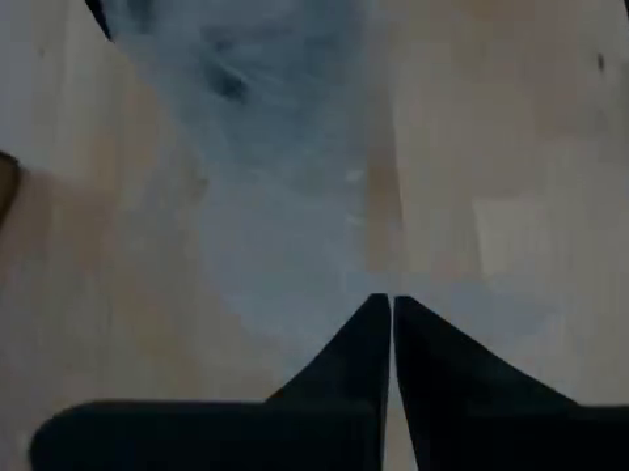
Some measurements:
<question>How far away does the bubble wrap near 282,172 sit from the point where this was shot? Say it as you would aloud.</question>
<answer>Twenty-six centimetres.</answer>
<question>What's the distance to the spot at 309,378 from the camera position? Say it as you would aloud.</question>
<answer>Six centimetres.</answer>
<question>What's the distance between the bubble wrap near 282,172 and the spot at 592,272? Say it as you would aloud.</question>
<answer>Nineteen centimetres.</answer>
